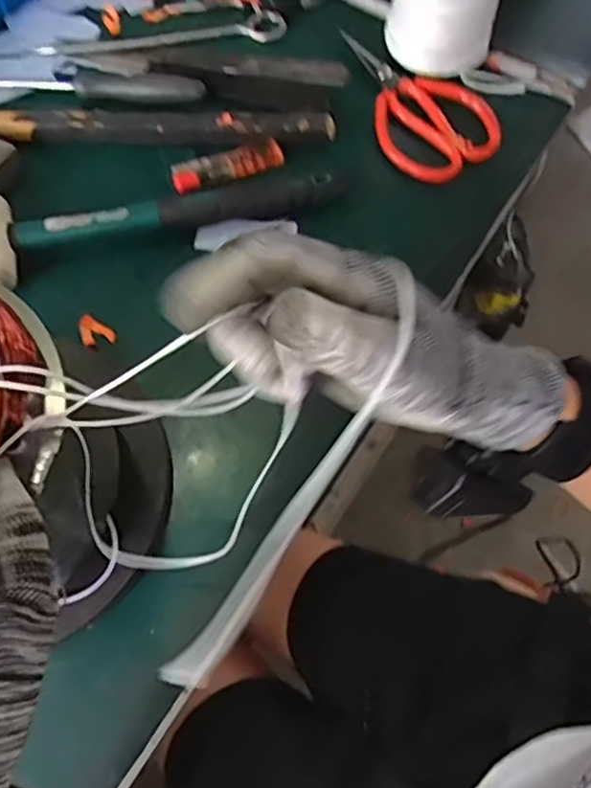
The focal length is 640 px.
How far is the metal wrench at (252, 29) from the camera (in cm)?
55.5
